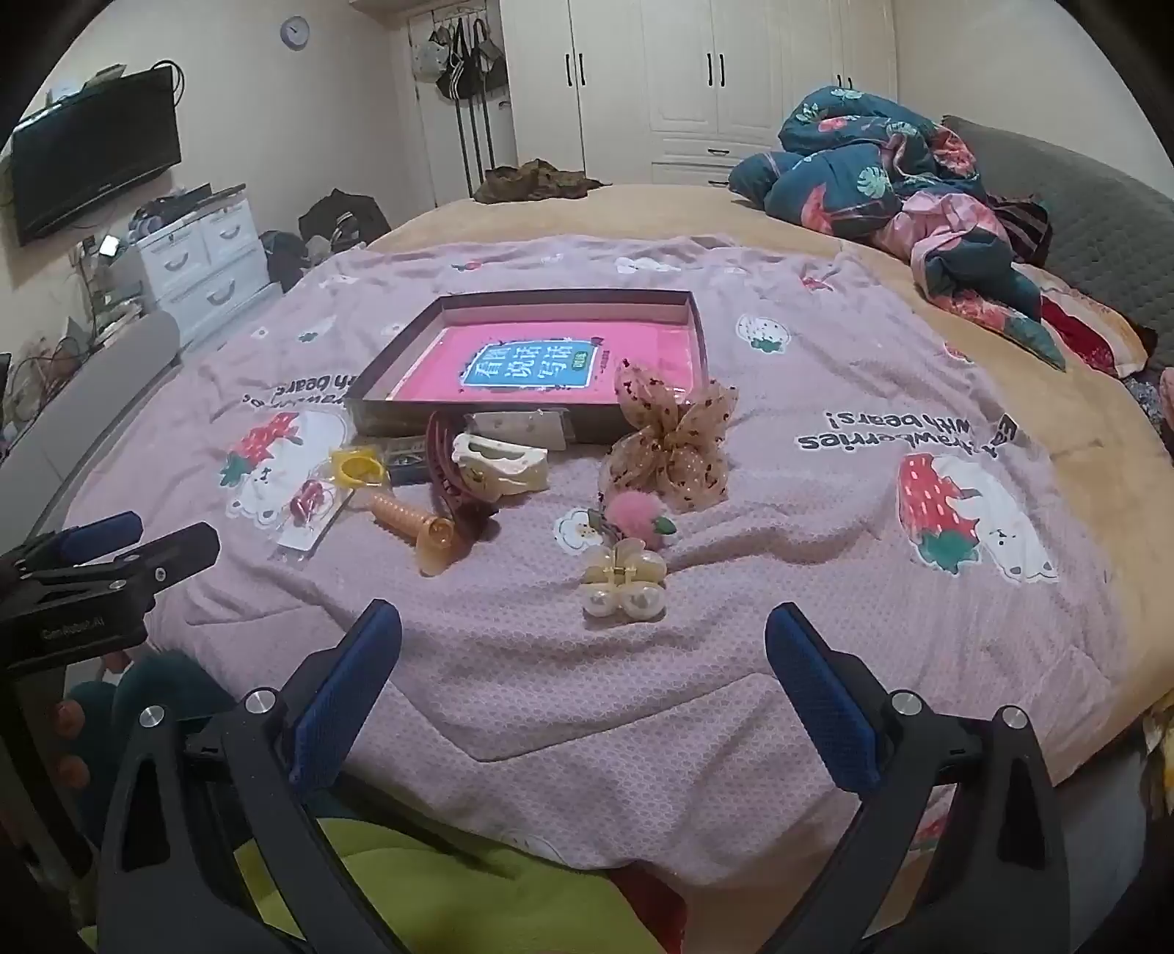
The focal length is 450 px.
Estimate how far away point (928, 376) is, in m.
0.369
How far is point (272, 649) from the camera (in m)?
0.222
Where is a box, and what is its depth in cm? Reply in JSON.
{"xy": [486, 352], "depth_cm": 45.9}
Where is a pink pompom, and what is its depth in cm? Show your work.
Pixel: (633, 511)
Endpoints: (615, 495), (663, 535)
Size in the image = sqrt((663 - 615)^2 + (535 - 495)^2) = 62 px
Real size ≈ 3.6 cm
Distance from the camera = focal length * real size / size in the image = 450 * 3.6 / 62 = 26.1 cm
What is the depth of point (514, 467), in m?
0.294
